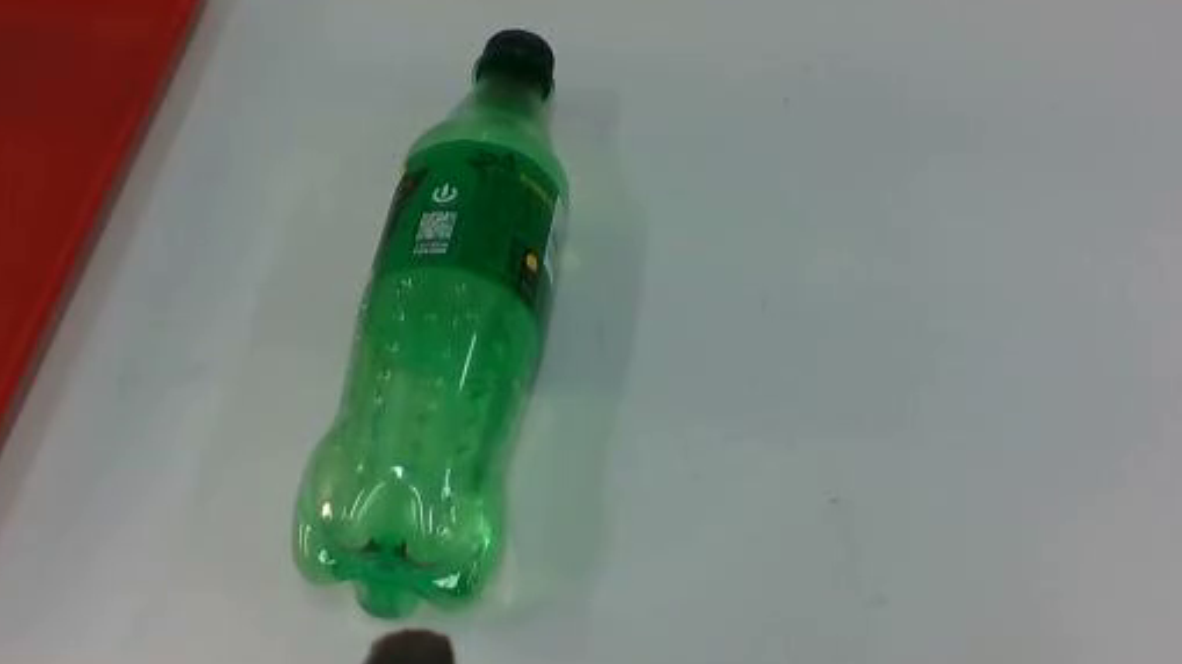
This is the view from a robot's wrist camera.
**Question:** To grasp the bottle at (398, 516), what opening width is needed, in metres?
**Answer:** 0.060 m

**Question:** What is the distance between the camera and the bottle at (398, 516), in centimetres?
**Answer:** 40.9 cm

